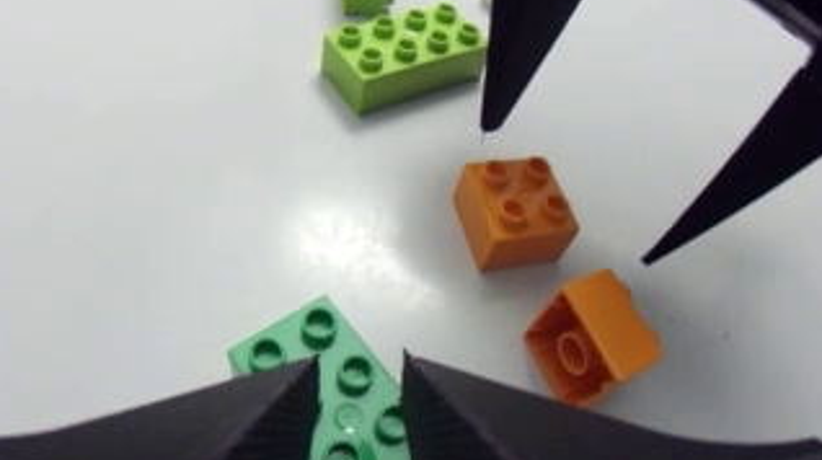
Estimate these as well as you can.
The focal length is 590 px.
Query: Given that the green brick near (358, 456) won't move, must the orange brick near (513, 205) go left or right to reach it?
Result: left
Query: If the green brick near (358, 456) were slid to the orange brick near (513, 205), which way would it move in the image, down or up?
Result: up
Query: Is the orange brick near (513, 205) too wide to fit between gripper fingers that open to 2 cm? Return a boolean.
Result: true
